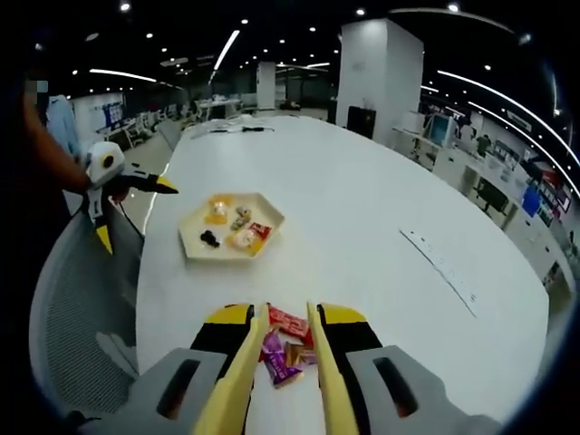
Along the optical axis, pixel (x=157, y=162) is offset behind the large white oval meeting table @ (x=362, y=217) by 2.52 metres.
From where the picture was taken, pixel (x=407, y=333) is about 0.22 metres away.
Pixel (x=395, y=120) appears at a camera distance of 2.26 metres.
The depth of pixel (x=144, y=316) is 0.22 metres.
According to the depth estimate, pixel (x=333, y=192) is 0.53 metres from the camera.
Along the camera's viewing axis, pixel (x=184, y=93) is 4.25 metres out.
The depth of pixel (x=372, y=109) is 2.23 metres.
